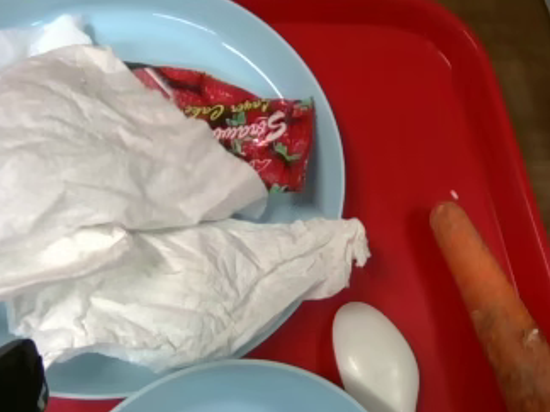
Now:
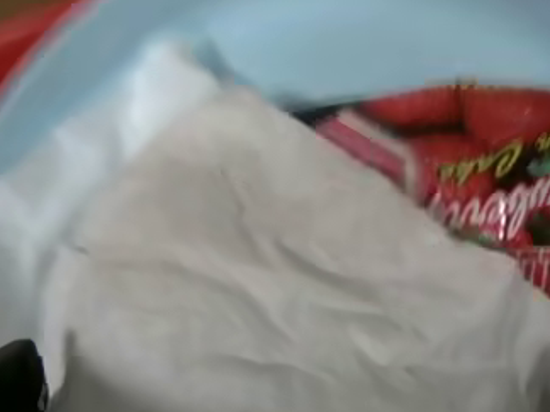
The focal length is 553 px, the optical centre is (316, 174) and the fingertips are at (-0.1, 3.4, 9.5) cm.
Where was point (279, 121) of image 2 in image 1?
[116, 61]
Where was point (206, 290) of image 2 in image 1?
[59, 97]
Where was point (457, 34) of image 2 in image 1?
[213, 56]
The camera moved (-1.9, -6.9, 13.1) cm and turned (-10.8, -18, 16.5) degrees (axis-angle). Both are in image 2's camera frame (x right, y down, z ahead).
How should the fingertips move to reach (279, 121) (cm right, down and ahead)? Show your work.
Match in image 1: (116, 61)
Lens distortion: small
Corrected for the turn = (116, 61) rotated by (10.8, 18, -16.5) degrees = (254, -3)
Parallax in y = -3 - 121 = -124 px
Pixels from centre = -3 - 174 = -177 px
Depth = (focal length × move down - pixels from centre × move ahead) / parallax = (553 × (-6.9) - (-177) × 13.1) / (-124) = (-3815.7 - (-2318.7)) / (-124) = -1497 / (-124) = 12.1 cm
Right of the camera = (x - centre x) × depth / focal length = (279 - 316) × 12.1 / 553 = -0.8 cm
Down from the camera = (y - centre y) × depth / focal length = (121 - 174) × 12.1 / 553 = -1.2 cm
From the fingertips = (right, down, depth) - fingertips = (-0.8, -1.2, 12.1) - (-0.1, 3.4, 9.5) = (-0.7, -4.6, 2.6) cm
Would closing now pinch that exact spot? no
